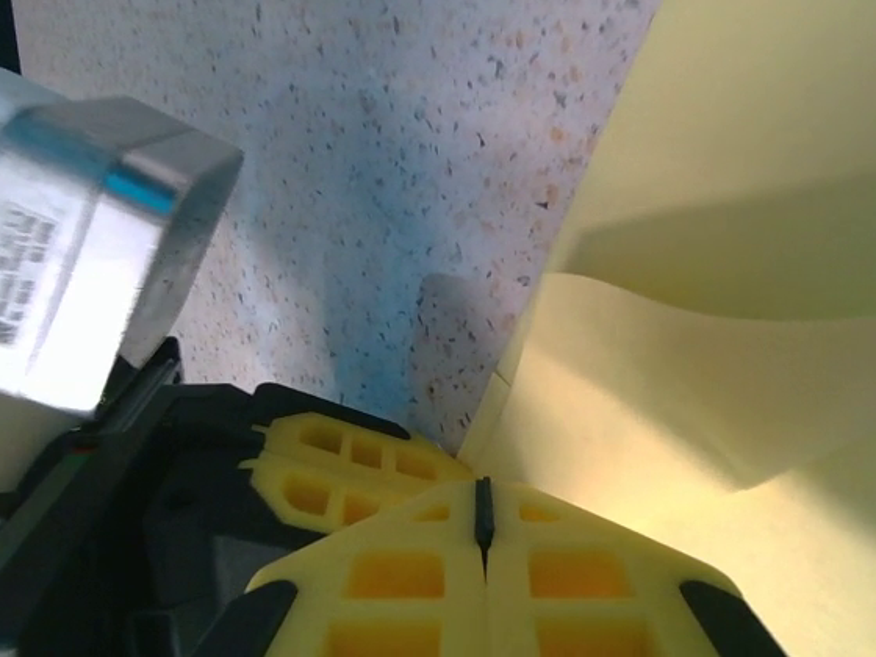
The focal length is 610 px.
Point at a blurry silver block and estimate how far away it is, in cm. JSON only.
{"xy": [85, 266], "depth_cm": 8.2}
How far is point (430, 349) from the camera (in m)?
0.158
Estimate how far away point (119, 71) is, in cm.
29.9
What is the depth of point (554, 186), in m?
0.121
